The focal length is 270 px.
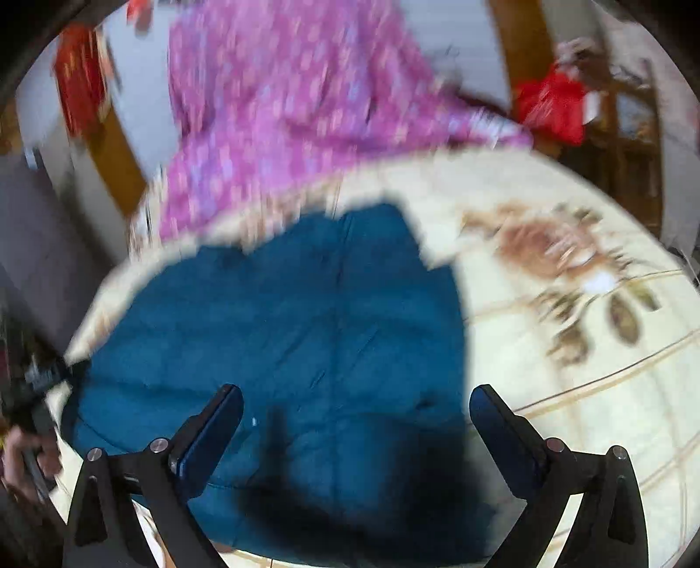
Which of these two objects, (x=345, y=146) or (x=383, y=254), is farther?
(x=345, y=146)

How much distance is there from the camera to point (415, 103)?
0.698 metres

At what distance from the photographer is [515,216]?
33.3 cm

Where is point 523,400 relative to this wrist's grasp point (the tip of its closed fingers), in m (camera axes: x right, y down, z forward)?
(0.130, 0.032, 0.039)

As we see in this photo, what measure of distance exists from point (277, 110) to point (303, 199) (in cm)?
52.1

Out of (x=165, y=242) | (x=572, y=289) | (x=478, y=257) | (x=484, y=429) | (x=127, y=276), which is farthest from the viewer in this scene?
(x=165, y=242)

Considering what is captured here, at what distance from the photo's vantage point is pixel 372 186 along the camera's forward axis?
52.9 cm

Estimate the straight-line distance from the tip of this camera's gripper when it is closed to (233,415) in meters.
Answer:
0.059

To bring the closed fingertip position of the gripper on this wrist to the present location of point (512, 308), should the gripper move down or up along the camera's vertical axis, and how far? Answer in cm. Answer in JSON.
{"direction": "up", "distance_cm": 3.9}

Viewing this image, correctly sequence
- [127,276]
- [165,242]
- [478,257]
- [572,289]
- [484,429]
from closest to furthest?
[484,429], [572,289], [478,257], [127,276], [165,242]

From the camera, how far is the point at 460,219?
35.8 centimetres

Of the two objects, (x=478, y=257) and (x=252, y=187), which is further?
(x=252, y=187)

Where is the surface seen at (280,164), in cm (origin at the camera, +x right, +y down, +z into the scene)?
(-23.4, -47.7, 77.1)

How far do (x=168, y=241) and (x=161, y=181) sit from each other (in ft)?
1.295

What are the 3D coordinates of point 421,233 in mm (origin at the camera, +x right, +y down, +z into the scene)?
(96, -107, 355)

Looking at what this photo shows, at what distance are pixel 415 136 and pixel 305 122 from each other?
38.6cm

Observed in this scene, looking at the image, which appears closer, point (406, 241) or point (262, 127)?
point (406, 241)

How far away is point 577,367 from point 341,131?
948mm

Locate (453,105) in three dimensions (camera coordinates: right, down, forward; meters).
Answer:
(0.334, -0.677, 0.652)

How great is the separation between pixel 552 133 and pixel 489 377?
100.8 cm

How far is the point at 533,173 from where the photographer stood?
0.431 m

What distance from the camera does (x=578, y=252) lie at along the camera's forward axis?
0.823 feet

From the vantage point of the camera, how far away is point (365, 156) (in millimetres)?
803

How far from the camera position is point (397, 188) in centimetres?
49.0

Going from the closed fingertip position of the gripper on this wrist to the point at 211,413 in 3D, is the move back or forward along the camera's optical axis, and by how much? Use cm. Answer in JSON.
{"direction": "back", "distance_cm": 4.6}

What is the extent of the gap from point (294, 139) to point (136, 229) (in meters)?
0.754

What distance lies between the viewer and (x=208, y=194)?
69.8cm
